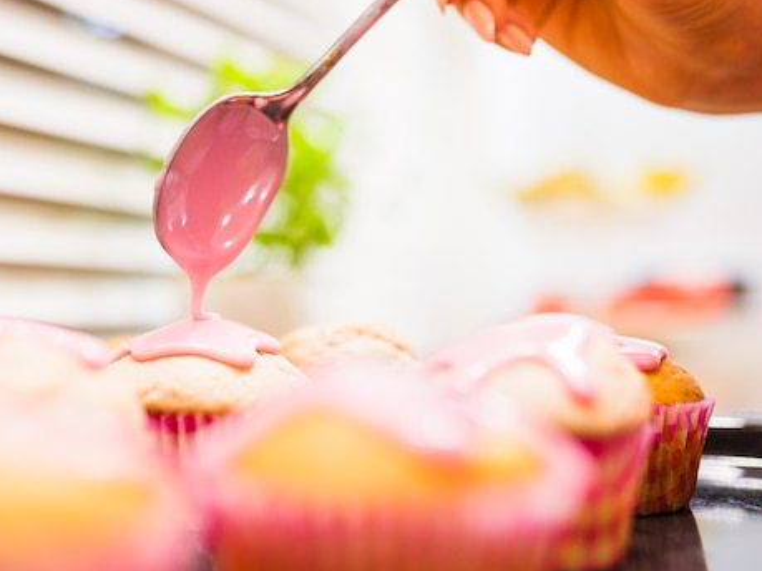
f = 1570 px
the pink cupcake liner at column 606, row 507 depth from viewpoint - 0.415 metres
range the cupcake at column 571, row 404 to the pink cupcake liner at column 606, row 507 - 0.034 metres
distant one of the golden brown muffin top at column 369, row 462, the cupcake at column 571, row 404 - The cupcake
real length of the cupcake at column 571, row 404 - 0.065 metres
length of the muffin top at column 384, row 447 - 0.078 metres
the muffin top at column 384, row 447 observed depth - 0.324 metres
